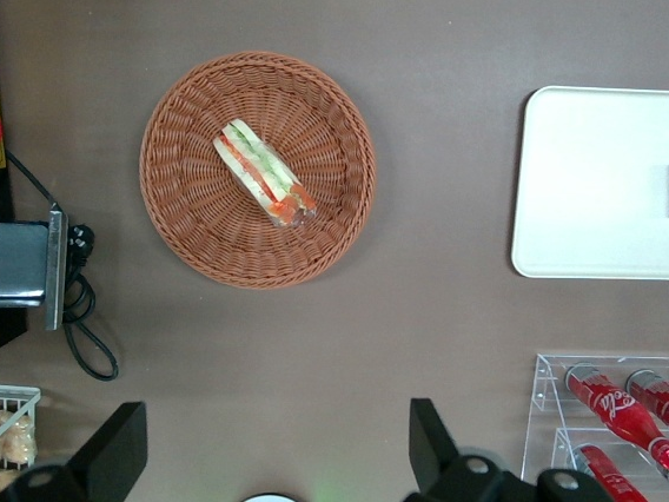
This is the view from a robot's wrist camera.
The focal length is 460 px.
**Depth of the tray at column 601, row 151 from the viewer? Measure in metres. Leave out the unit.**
0.632

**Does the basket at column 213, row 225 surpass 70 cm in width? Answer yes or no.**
No

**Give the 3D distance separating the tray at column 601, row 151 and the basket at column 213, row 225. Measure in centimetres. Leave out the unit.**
54.4

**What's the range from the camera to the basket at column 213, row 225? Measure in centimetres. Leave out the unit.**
61.6

